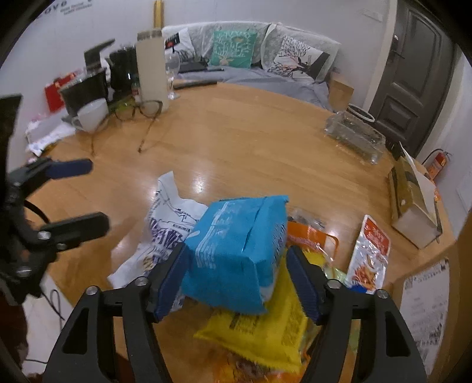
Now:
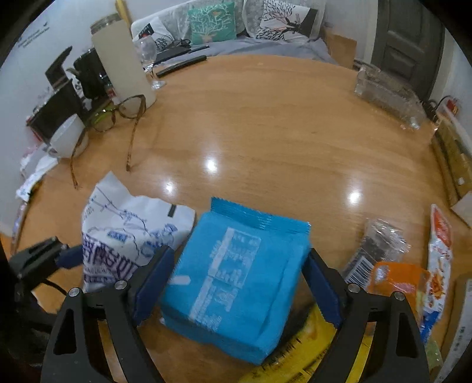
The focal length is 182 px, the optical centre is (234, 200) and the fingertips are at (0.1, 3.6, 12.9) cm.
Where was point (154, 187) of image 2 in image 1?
[156, 166]
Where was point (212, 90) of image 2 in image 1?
[212, 111]
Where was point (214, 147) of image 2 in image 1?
[202, 150]
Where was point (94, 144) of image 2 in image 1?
[112, 128]
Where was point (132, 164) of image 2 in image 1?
[143, 148]
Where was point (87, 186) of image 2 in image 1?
[102, 156]
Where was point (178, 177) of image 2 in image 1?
[174, 163]
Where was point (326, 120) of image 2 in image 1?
[286, 146]
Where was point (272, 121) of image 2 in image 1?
[248, 141]
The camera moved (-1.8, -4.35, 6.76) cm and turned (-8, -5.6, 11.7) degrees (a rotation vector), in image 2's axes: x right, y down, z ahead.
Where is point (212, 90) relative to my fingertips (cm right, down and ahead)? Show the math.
Match in image 1: (212, 111)
Lens distortion: too large to triangulate
Depth by eye ≈ 22.8 cm
Right of the camera ≈ -3.2 cm
Down from the camera ≈ -16.1 cm
Offset = (right, down, depth) - fingertips = (-3.2, -16.1, 22.8) - (0.1, 3.6, 12.9) = (-3.3, -19.7, 9.9) cm
Between the fingers? no
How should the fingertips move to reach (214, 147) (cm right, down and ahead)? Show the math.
Match in image 1: (202, 150)
Lens distortion: too large to triangulate
Depth by eye ≈ 15.9 cm
Right of the camera ≈ -1.9 cm
Down from the camera ≈ -4.7 cm
Offset = (right, down, depth) - fingertips = (-1.9, -4.7, 15.9) - (0.1, 3.6, 12.9) = (-2.0, -8.3, 3.0) cm
Between the fingers? no
